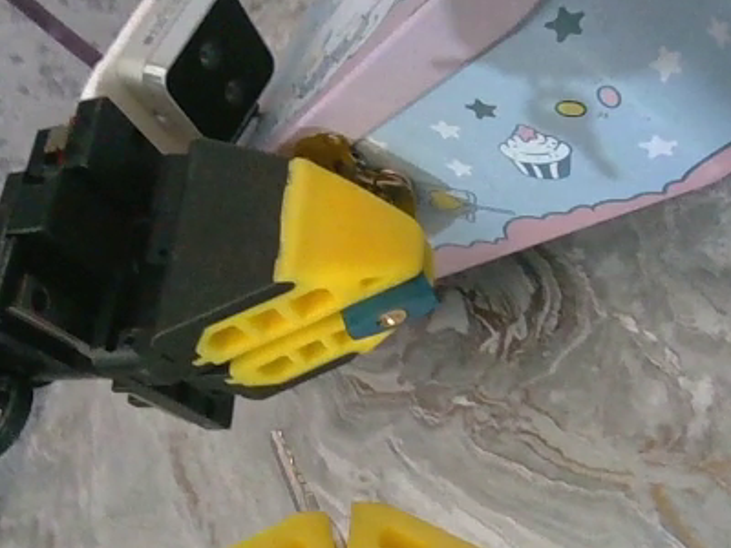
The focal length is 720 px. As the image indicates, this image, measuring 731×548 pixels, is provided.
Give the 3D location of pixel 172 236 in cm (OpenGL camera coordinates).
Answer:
(-4.9, 0.9, -17.8)

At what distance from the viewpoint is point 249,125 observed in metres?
0.227

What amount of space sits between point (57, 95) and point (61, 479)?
0.409 metres

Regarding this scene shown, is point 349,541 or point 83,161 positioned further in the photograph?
point 83,161

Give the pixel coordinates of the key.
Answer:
[293, 468]

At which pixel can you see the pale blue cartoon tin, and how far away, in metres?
(622, 59), 0.139 metres

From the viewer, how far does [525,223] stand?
19.2cm

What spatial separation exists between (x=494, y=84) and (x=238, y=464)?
262mm

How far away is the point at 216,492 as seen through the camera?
36.1cm

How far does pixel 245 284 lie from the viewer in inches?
6.39

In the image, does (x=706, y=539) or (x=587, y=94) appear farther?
(x=706, y=539)

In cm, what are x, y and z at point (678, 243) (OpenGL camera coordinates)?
(9.1, 0.9, -21.2)

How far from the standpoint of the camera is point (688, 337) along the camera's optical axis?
0.198 m

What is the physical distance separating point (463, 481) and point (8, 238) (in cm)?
15.9

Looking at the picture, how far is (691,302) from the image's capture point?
201 mm

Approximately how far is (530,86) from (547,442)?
117 mm

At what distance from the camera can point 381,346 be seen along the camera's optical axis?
0.302 meters

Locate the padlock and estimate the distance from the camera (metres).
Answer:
[395,311], 0.174 metres

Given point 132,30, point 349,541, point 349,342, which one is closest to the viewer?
point 349,541

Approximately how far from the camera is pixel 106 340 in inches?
6.80
